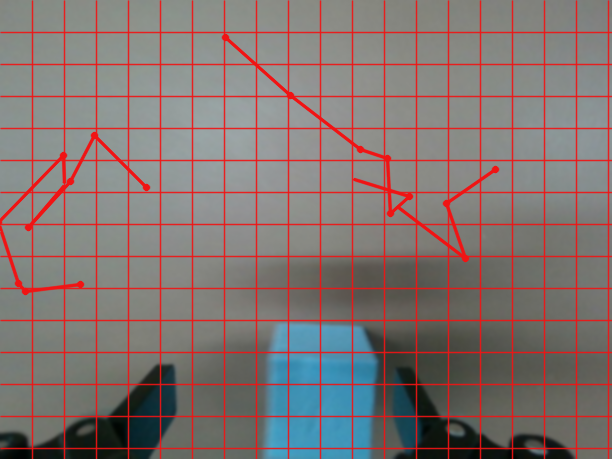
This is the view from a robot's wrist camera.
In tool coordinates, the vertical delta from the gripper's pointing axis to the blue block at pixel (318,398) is 18 mm down.
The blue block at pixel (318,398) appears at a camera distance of 178 mm.
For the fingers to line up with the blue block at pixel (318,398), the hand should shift 15 mm to the right.
